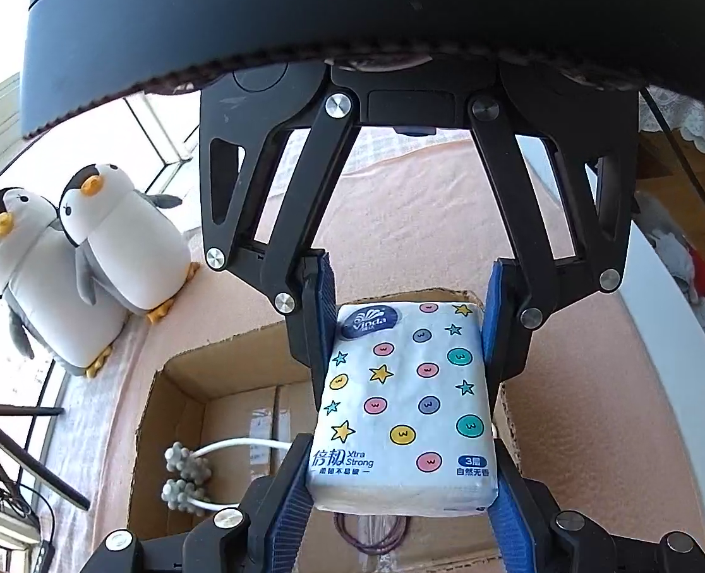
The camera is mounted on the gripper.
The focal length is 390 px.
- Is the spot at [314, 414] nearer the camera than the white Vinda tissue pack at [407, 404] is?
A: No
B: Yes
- A: No
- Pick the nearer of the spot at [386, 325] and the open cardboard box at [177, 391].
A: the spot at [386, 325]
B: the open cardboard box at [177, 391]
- A: the spot at [386, 325]
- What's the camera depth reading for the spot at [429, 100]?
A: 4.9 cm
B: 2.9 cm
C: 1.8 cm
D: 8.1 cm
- D: 8.1 cm
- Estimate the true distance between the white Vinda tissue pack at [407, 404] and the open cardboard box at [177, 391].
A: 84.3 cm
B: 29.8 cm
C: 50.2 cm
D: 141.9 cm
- B: 29.8 cm
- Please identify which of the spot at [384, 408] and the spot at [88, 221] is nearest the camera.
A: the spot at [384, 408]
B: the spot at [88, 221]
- A: the spot at [384, 408]
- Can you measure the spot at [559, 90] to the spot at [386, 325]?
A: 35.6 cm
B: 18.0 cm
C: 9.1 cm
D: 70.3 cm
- C: 9.1 cm
